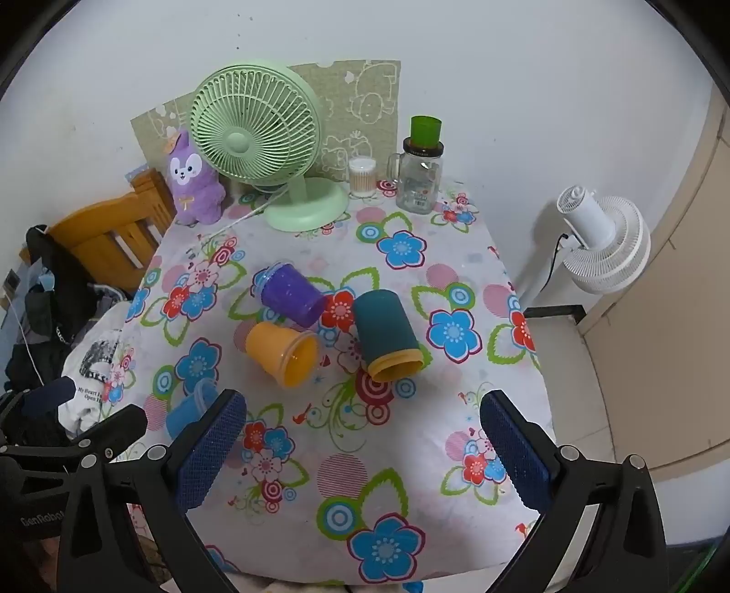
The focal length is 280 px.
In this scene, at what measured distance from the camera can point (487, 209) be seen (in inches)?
26.63

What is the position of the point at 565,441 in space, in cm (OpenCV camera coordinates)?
(90.2, 57.6, 91.0)

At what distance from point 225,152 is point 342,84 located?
0.899 feet

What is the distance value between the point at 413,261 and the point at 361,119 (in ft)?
1.053

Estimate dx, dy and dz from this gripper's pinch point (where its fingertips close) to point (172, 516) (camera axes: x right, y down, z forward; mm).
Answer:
(-47, 13, -87)

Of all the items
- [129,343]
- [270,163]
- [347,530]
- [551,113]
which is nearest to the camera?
[347,530]

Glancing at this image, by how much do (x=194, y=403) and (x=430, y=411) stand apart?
28.2 centimetres

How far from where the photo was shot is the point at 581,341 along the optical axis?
1.145 metres

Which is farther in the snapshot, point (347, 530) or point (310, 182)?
point (310, 182)

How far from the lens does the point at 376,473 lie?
28.2 centimetres

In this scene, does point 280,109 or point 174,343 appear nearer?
point 280,109

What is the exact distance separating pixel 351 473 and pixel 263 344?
0.182 metres

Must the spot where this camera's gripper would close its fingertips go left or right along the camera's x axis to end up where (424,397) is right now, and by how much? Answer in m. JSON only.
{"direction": "right", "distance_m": 0.075}

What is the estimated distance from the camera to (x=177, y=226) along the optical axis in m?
0.545

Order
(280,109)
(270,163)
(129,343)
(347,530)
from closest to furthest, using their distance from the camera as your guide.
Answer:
(347,530), (280,109), (270,163), (129,343)

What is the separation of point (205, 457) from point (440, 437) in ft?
0.949

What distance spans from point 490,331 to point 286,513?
14.23 inches

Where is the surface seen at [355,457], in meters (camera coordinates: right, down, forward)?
(-0.008, 0.168, 0.294)

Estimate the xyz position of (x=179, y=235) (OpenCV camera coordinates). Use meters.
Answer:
(-0.418, -0.174, 0.525)

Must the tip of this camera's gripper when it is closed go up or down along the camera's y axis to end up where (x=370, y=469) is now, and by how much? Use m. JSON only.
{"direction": "down", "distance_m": 0.143}

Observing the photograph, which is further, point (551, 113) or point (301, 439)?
point (551, 113)

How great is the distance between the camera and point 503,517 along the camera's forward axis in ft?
0.778

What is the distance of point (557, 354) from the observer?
44.08 inches

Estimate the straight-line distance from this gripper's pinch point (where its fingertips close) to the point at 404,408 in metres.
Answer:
0.216

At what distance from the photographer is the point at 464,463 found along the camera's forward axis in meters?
0.282

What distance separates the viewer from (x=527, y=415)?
30.6cm

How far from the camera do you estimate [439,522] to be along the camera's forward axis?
0.245 m
